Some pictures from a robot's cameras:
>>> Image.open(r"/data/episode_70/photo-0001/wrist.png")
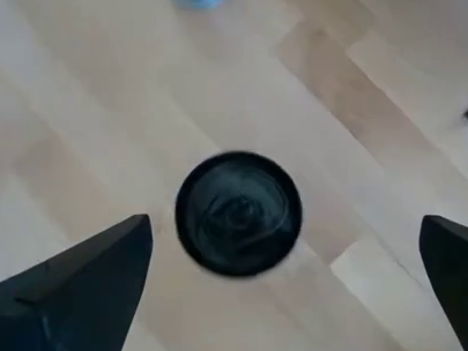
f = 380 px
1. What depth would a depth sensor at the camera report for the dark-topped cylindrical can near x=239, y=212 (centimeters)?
31.6
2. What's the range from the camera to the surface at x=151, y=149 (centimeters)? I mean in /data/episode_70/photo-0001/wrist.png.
32.5
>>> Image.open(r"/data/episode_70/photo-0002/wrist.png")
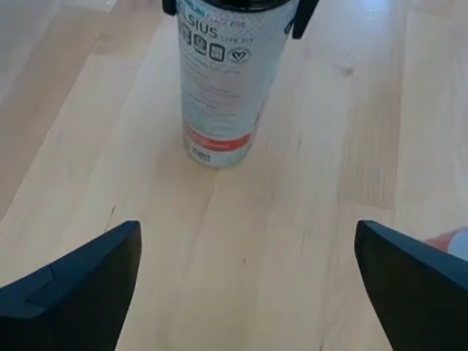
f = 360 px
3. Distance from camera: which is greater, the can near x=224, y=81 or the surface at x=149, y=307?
surface at x=149, y=307
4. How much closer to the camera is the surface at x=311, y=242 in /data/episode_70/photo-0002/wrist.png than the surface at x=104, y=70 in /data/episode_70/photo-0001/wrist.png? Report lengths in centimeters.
6.5
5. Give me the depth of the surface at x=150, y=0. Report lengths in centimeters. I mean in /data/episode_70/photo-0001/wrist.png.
34.1
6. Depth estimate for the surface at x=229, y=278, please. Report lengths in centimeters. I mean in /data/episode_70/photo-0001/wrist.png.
30.9
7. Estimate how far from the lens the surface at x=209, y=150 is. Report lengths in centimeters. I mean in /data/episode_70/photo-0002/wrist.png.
25.2
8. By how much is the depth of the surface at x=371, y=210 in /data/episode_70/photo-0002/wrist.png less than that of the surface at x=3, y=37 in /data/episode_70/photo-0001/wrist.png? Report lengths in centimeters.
5.7
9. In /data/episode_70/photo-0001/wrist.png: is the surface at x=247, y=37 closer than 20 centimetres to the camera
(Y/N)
N
